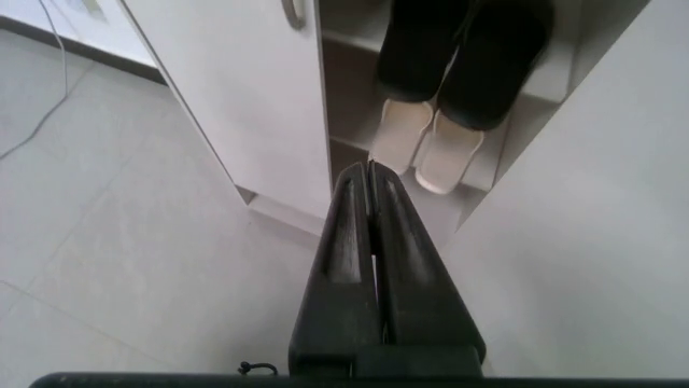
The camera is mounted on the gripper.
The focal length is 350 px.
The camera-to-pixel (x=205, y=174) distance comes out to 1.031 metres.
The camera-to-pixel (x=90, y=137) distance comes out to 1.127 metres.
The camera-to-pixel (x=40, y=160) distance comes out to 1.105 metres.
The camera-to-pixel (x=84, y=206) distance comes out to 1.014 metres.
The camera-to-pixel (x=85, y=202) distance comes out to 1.019 metres.
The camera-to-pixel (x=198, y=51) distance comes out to 0.510 metres.
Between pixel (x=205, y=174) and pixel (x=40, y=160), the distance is 0.559 metres.
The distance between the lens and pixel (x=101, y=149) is 1.102 metres.
